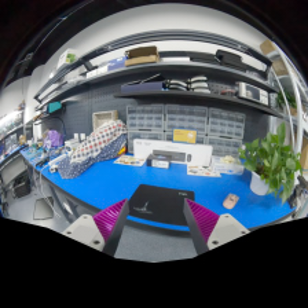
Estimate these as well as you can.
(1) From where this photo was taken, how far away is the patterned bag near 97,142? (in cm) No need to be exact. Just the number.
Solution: 78
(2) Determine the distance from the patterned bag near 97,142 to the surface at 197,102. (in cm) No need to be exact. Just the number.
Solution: 81
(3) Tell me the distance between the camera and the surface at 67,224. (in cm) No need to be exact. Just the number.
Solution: 99
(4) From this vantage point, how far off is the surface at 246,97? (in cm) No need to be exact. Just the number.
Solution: 44
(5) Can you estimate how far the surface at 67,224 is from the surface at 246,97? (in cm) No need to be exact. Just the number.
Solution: 206
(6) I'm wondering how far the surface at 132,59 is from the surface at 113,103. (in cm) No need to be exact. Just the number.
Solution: 50
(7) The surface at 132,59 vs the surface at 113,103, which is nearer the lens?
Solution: surface at 132,59
